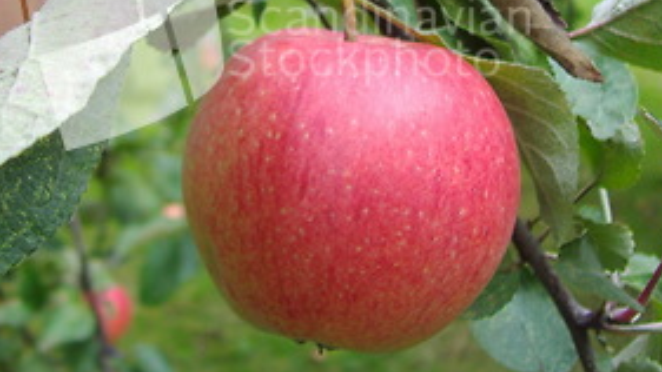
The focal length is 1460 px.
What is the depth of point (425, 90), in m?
0.312
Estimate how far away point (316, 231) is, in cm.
30.5
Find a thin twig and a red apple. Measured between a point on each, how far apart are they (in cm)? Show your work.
Thin twig: pixel (95, 309), depth ≈ 66.9 cm
Red apple: pixel (349, 187), depth ≈ 30.4 cm
Offset in the image plane ≈ 13.3 cm
Depth offset = 66.9 - 30.4 = 36.5 cm
Total distance = sqrt(offset in the image plane^2 + depth offset^2) = sqrt(13.3^2 + 36.5^2) = 38.8 cm
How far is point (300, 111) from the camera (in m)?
0.312
